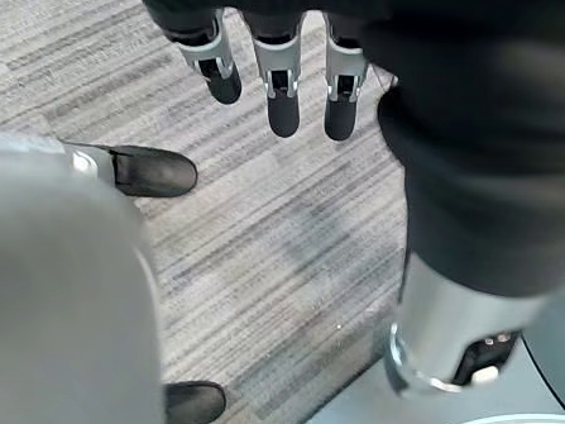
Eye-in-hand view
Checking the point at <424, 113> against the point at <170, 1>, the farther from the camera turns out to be the point at <170, 1>.
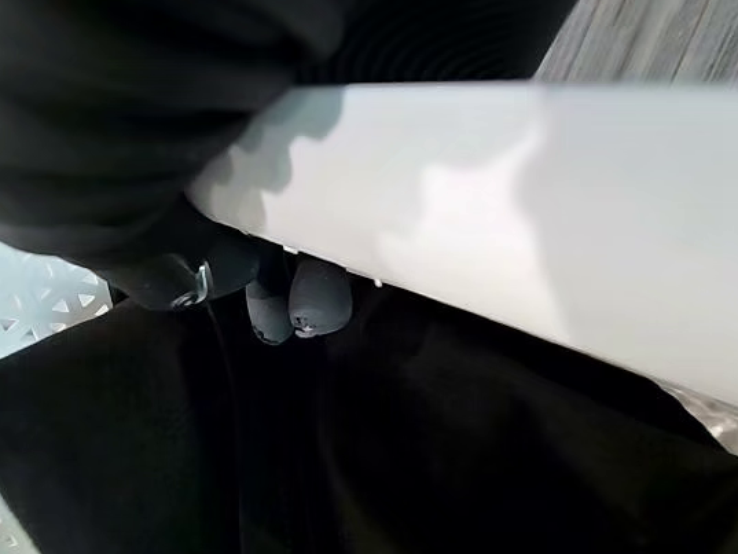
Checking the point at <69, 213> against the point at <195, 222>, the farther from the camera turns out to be the point at <195, 222>.
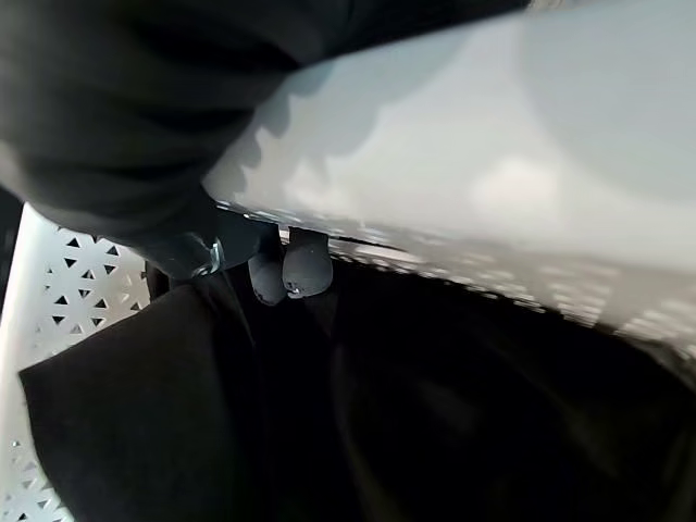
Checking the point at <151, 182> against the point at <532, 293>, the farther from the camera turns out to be the point at <532, 293>.
